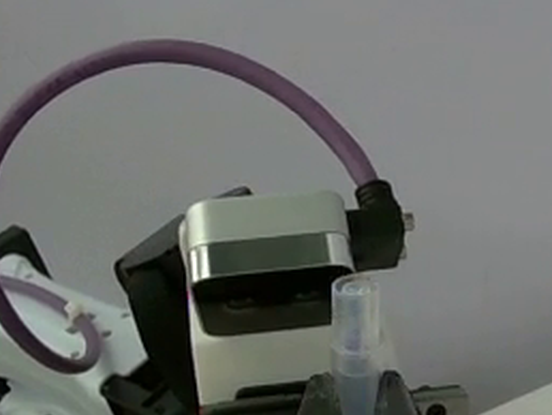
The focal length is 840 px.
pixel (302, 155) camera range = 0.719 m
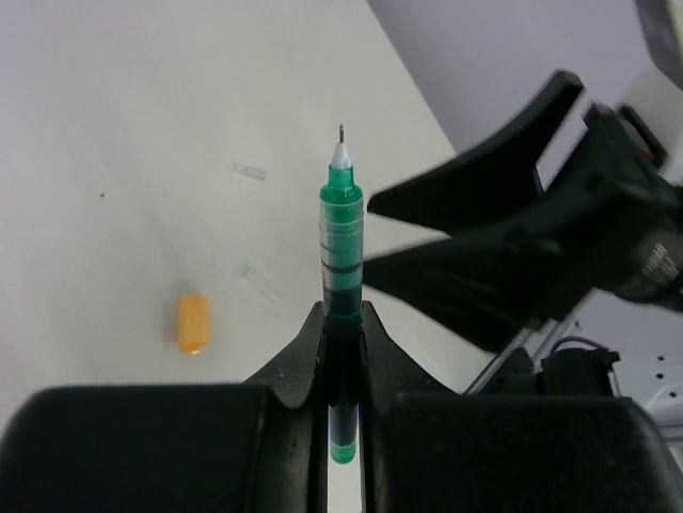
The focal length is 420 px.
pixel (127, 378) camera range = 0.301 m
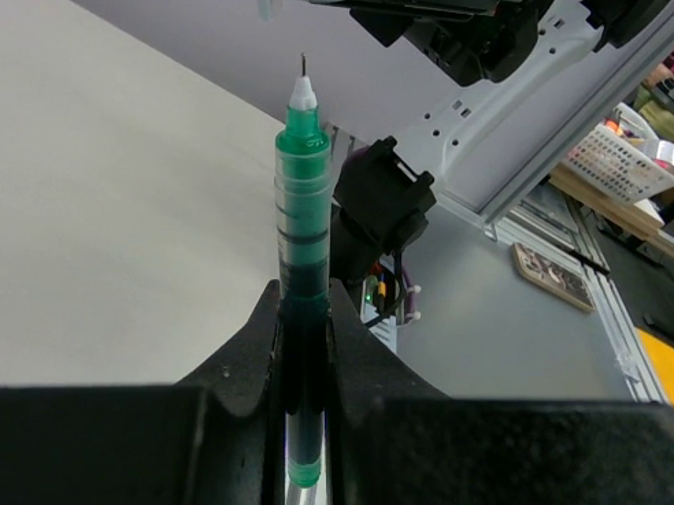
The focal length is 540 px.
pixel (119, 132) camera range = 0.537 m
